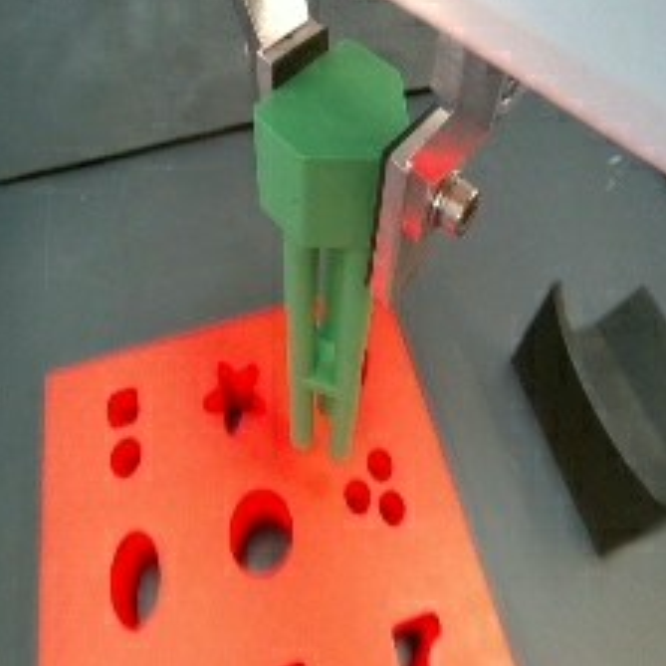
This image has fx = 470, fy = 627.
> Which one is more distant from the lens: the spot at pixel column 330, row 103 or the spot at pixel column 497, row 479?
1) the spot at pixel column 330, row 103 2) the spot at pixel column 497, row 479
2)
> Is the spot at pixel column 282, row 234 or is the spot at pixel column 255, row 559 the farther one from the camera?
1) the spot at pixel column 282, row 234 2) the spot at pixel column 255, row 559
1)
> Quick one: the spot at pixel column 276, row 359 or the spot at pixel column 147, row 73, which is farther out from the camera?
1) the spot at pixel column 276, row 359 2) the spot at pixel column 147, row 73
2)
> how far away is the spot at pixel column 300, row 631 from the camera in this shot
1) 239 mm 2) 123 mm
1)
